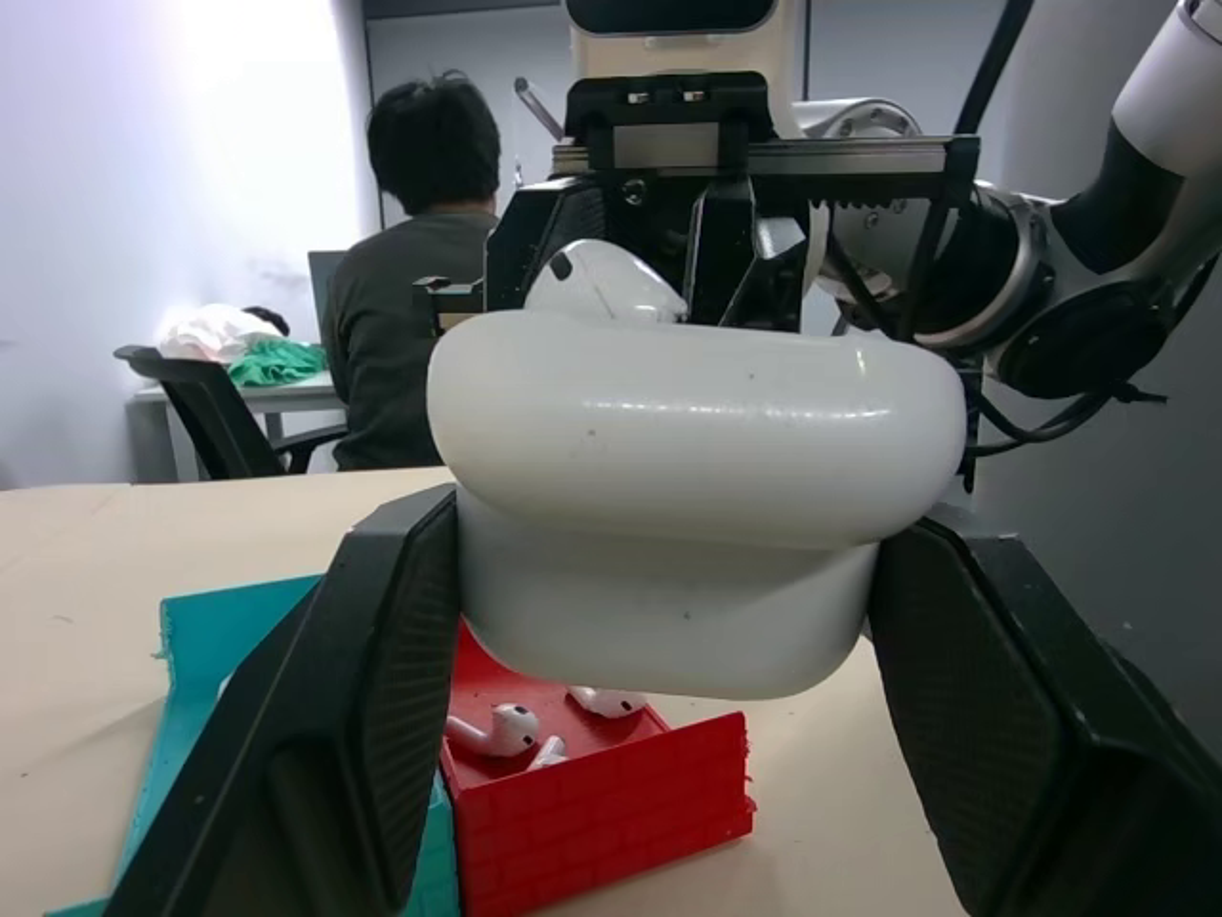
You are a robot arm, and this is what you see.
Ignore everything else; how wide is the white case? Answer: 4.7 cm
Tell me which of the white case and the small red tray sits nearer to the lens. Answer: the white case
